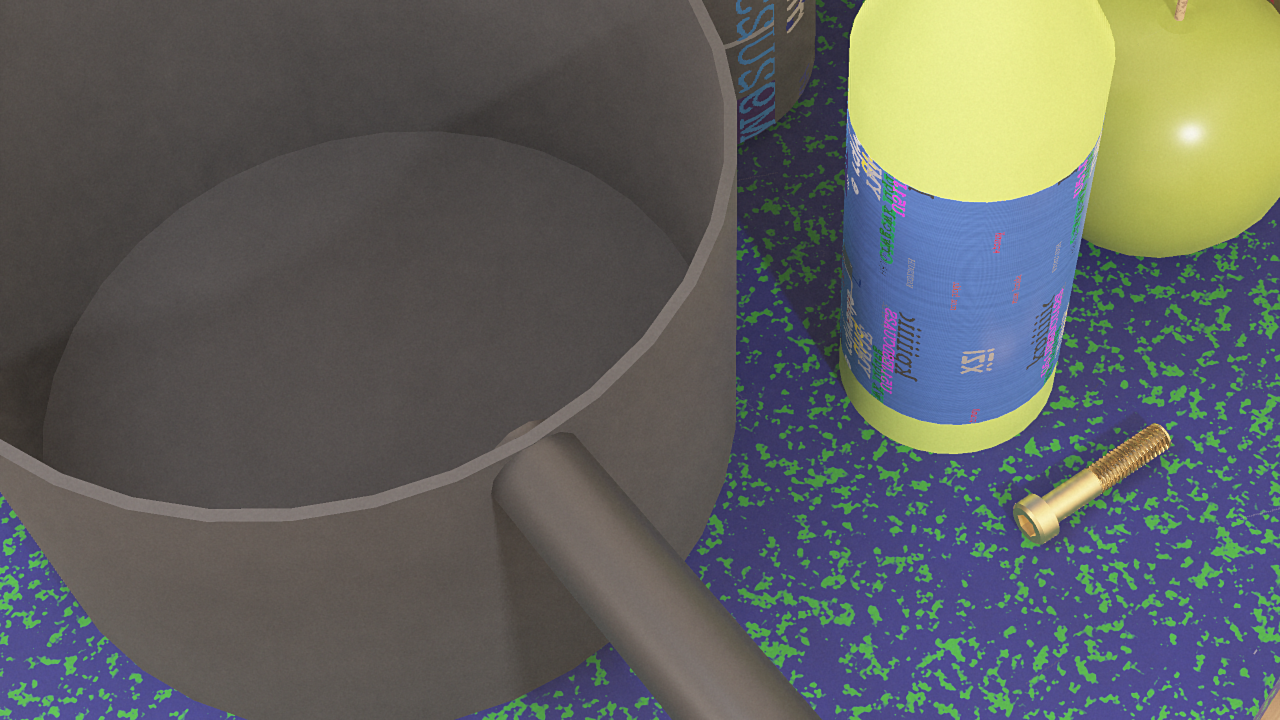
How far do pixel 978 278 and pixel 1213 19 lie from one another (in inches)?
4.27

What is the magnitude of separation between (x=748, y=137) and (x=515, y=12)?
0.083 m

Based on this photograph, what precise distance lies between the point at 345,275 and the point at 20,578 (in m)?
0.122

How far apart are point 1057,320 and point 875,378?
0.162ft

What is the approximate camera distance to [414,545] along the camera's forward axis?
0.445 m

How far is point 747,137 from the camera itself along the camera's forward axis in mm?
612

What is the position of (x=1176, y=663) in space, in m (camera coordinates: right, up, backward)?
(0.134, -0.076, -0.521)

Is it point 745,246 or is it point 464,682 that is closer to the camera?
point 464,682

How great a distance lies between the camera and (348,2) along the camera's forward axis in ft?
1.905

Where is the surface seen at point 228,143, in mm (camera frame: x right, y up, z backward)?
(-120, 63, -609)

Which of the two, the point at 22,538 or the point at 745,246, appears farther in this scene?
the point at 745,246

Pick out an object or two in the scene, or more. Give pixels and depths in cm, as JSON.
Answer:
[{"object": "bolt", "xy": [1087, 484], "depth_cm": 53.9}]

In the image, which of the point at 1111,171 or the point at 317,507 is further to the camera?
the point at 1111,171

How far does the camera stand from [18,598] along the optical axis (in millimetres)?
551

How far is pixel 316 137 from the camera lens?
2.042 ft

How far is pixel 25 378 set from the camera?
0.564 m

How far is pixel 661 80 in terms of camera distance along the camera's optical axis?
54.3cm

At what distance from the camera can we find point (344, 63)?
23.62 inches
